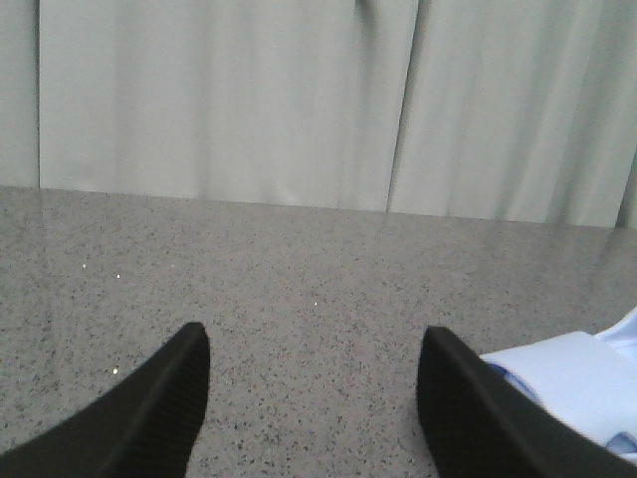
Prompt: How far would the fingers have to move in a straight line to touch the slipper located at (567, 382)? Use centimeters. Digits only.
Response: 22.4

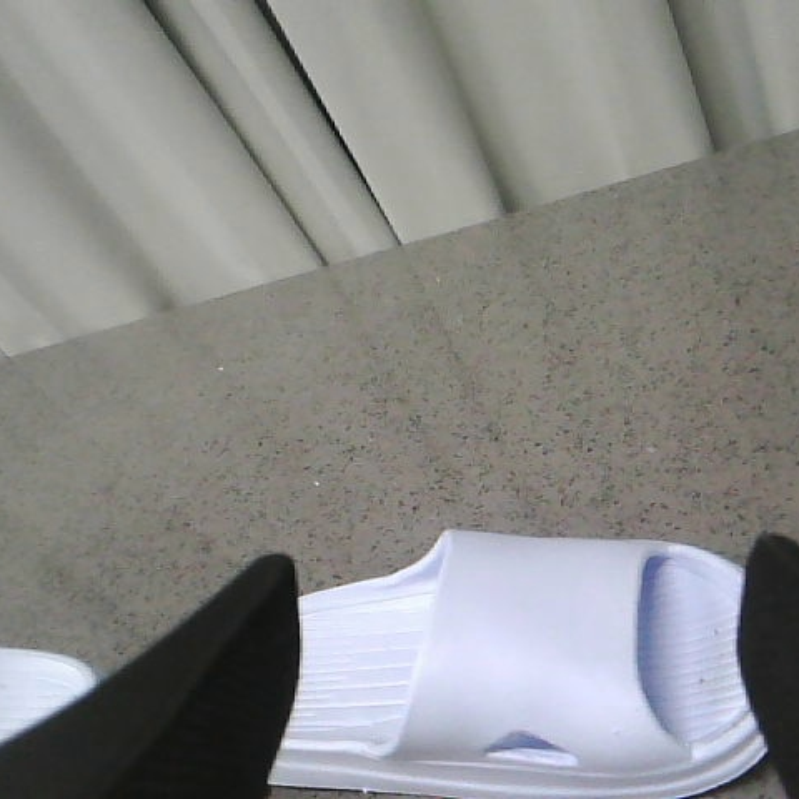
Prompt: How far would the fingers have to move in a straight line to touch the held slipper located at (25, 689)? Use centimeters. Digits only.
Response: 41.7

